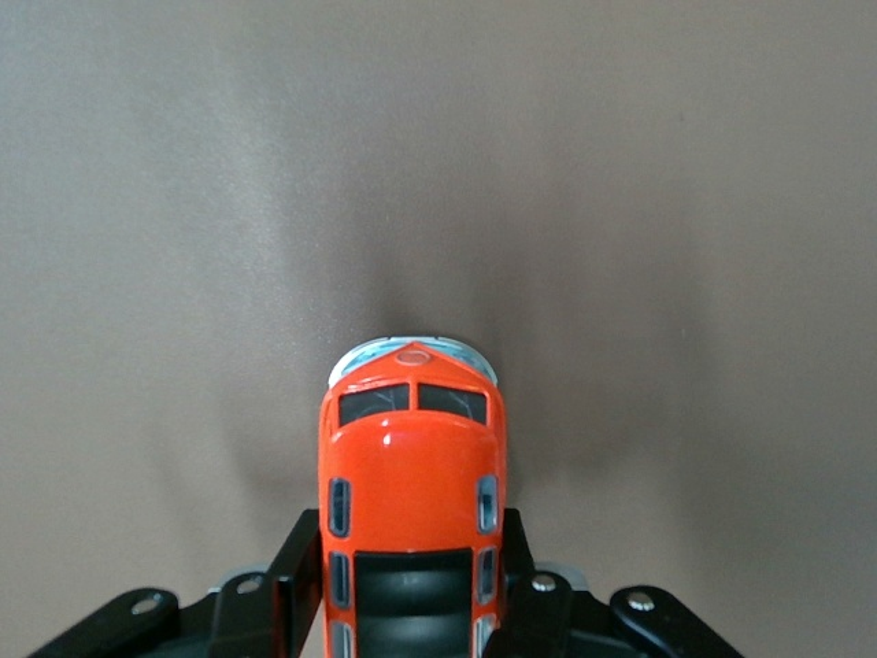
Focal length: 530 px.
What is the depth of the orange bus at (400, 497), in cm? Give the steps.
Real size ≈ 4.5 cm
Endpoints: (319, 497), (504, 497)
Size in pixels = 504 - 319 = 185 px
Depth = focal length · real size / size in pixels = 530 · 4.5 / 185 = 12.9 cm
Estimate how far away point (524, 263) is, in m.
0.168
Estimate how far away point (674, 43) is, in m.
0.163
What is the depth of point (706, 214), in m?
0.170
